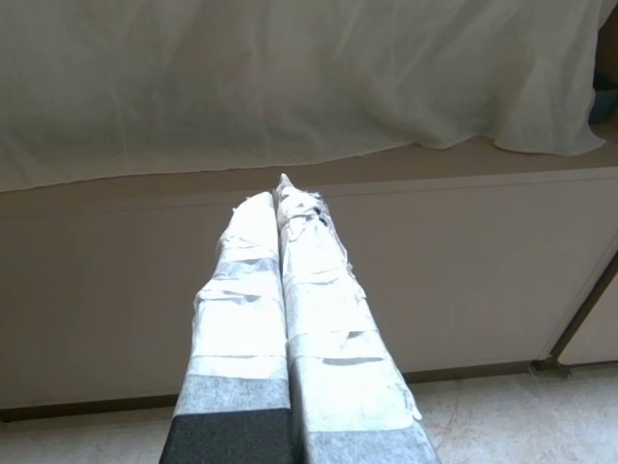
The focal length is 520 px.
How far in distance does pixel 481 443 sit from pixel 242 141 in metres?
0.536

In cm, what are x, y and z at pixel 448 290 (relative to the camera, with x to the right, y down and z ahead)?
(16.7, 7.2, 66.8)

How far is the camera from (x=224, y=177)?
522 millimetres

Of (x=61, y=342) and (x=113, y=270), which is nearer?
(x=113, y=270)

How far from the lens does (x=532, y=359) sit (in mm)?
810

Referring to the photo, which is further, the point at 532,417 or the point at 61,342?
the point at 532,417

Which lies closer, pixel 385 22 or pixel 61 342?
pixel 385 22

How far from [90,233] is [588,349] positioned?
0.704m

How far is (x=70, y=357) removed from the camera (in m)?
0.617

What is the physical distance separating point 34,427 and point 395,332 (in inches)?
20.79

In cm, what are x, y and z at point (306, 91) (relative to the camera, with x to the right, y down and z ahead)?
(-0.6, -14.3, 53.3)

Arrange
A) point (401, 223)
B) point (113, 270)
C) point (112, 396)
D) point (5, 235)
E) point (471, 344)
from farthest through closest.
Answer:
point (471, 344) > point (112, 396) > point (401, 223) > point (113, 270) > point (5, 235)

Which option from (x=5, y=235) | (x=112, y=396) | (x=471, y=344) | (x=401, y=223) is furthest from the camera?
(x=471, y=344)

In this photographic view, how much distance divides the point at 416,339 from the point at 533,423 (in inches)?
8.77

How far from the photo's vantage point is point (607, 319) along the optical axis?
760 mm

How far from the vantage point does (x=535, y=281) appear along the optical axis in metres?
0.690

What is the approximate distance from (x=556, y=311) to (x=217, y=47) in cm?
55.8

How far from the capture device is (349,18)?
50.9 centimetres

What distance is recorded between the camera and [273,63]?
0.511m

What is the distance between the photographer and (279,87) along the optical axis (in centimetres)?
52.5

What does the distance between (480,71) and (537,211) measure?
0.167 meters

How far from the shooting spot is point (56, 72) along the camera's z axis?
18.43 inches

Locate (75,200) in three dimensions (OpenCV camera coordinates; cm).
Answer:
(-22.9, -3.1, 47.9)
